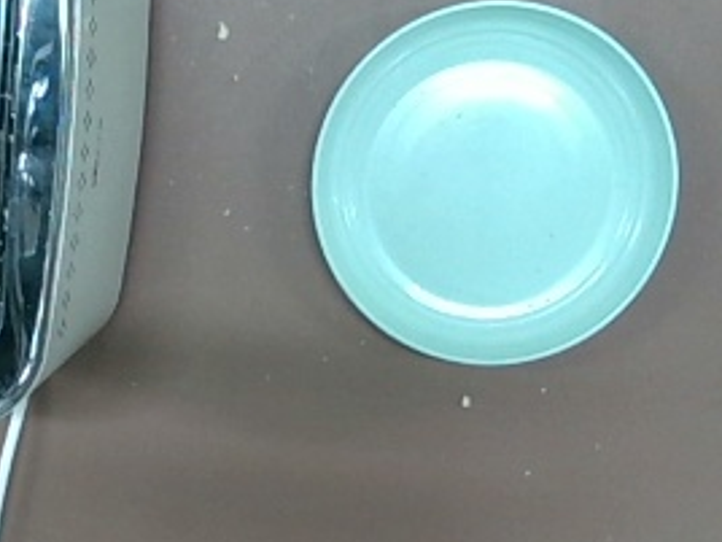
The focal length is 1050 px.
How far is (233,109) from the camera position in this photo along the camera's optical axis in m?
0.590

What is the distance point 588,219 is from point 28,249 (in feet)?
1.039

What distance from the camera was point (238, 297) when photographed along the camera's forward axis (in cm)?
60.7

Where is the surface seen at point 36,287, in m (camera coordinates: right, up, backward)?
(-0.134, -0.007, -0.423)

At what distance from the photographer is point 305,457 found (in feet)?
2.043

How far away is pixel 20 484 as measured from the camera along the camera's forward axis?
0.622m

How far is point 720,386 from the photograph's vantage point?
0.622 meters

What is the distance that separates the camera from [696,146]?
60.0 cm

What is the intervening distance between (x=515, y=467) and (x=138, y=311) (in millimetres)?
243

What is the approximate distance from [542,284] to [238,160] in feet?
0.613

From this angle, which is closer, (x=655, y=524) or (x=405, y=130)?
(x=405, y=130)

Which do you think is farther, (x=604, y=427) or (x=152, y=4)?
(x=604, y=427)

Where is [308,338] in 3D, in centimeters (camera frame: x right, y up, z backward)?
(-3.1, -4.0, -61.1)

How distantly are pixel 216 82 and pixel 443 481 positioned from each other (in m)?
0.269

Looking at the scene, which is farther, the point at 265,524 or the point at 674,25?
the point at 265,524

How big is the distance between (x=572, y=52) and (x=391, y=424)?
9.22 inches

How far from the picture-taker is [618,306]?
0.589m

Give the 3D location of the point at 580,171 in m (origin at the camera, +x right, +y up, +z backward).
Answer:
(0.121, 0.055, -0.591)

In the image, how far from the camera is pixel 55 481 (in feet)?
2.040

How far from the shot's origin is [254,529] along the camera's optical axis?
62.9cm

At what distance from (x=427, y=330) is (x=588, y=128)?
0.143 meters
